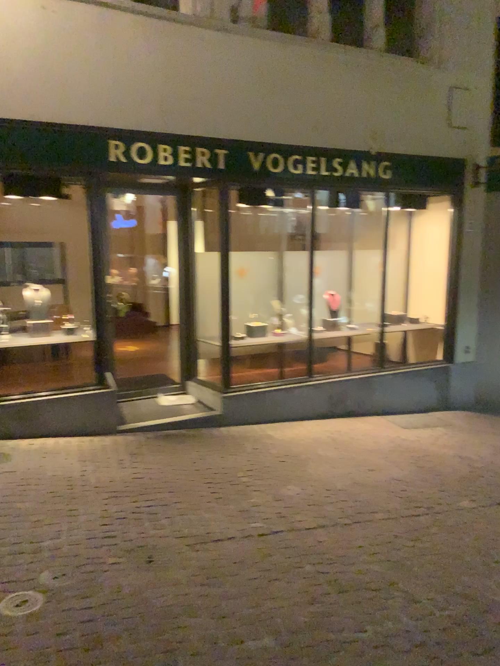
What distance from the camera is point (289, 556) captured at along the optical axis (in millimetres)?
3309

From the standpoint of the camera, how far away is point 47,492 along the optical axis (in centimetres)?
393

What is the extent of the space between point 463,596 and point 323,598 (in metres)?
0.80

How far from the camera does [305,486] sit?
4449mm

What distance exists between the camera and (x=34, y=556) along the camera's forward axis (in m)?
3.09

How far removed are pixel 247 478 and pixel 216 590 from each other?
166 cm

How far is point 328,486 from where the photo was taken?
4480mm

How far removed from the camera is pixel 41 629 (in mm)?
2467

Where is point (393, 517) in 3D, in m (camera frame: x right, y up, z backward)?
(1.03, -1.38, -3.97)

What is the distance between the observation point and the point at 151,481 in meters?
4.30

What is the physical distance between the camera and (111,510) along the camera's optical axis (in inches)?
148

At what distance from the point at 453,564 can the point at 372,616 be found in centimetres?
87

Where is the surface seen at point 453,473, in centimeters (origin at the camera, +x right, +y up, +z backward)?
(182, -132, -493)

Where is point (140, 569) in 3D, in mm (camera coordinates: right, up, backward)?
(-596, -1343, -3043)

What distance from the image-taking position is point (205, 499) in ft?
13.3
